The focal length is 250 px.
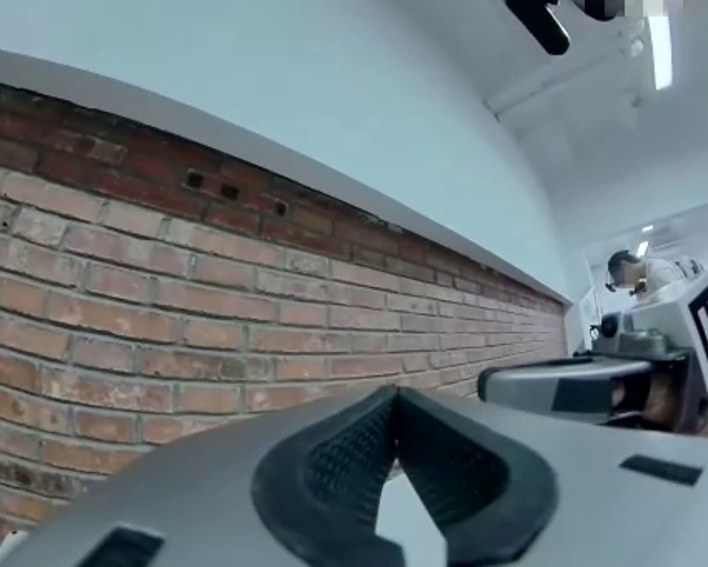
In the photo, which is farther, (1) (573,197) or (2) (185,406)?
(1) (573,197)

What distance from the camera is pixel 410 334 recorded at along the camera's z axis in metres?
0.758

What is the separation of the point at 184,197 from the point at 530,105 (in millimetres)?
2381

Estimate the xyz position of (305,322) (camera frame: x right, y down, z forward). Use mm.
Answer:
(-109, 88, 569)

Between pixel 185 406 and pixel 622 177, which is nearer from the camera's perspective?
pixel 185 406

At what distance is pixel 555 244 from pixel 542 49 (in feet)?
5.936

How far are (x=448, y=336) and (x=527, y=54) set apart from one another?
2310 millimetres

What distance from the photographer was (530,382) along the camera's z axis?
4.26 inches

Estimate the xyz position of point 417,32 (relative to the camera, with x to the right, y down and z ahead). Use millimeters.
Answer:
(324, -1500, 1065)

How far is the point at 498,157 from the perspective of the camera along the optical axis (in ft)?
4.449

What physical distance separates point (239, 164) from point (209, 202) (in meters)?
0.120

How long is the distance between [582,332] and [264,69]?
10.807 ft

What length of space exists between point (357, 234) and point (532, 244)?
53.28 inches

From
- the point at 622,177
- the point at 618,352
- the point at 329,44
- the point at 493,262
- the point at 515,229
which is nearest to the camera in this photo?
the point at 618,352

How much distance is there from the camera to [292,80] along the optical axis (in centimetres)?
48.3

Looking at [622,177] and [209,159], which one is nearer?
[209,159]

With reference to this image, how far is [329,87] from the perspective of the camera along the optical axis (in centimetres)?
55.1

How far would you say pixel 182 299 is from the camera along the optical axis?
0.430 m

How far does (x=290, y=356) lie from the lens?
20.97 inches

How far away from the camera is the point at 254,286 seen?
516 mm

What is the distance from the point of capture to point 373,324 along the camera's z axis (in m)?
0.682

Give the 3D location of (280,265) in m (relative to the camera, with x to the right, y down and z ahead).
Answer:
(-0.163, -0.038, 0.559)

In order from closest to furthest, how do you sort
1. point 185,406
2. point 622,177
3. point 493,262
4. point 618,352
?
point 618,352
point 185,406
point 493,262
point 622,177
